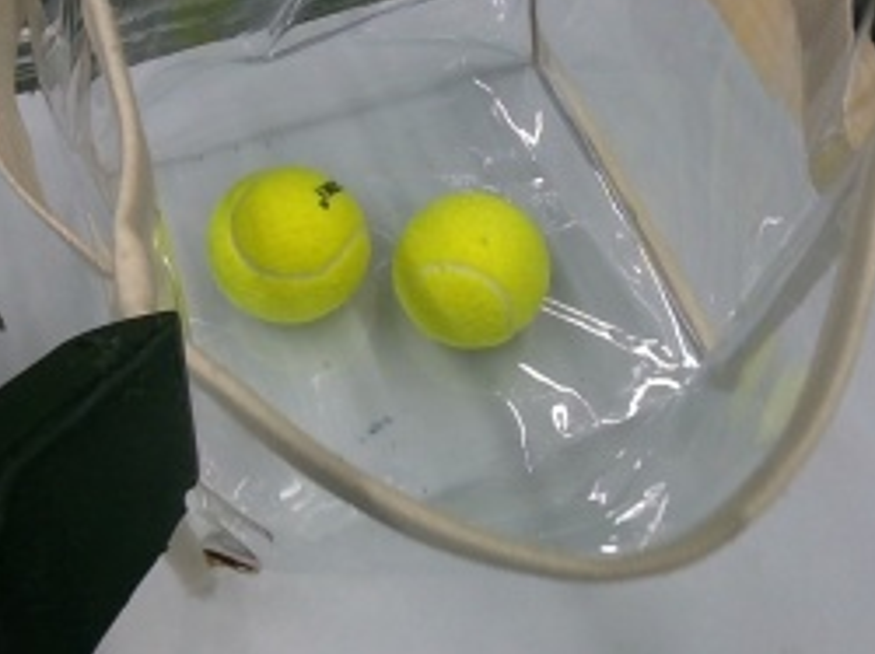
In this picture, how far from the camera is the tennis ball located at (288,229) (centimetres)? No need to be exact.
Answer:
30 centimetres
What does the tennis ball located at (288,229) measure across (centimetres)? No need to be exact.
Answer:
7 centimetres
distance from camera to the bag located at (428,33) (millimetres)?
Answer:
418 millimetres
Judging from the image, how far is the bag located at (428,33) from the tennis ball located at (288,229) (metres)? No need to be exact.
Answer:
0.17 metres
